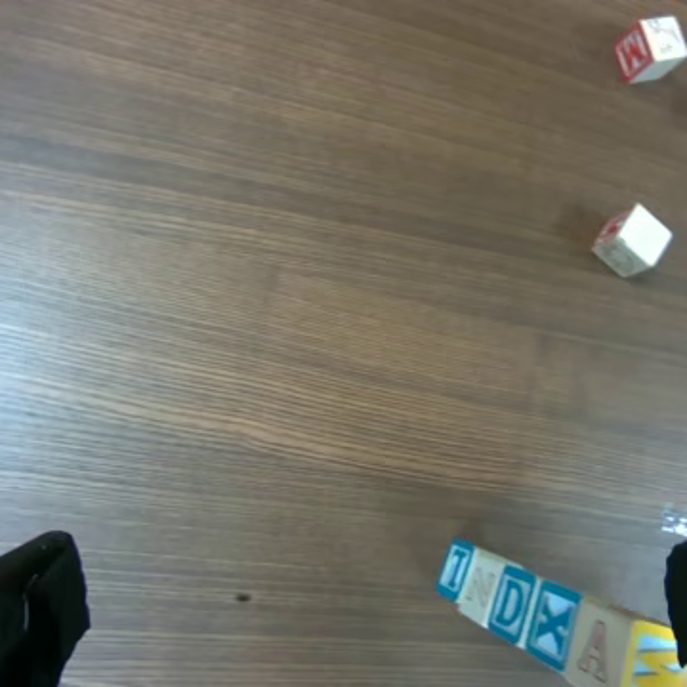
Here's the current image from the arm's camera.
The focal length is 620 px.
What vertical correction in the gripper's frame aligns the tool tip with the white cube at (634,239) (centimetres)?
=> 3.6 cm down.
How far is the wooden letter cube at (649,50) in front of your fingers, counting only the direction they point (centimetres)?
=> 38.3 cm.
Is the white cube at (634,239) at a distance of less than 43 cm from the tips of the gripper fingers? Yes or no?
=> Yes.
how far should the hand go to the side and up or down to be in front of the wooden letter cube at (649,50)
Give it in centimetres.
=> 17.4 cm to the right; 6.8 cm up.
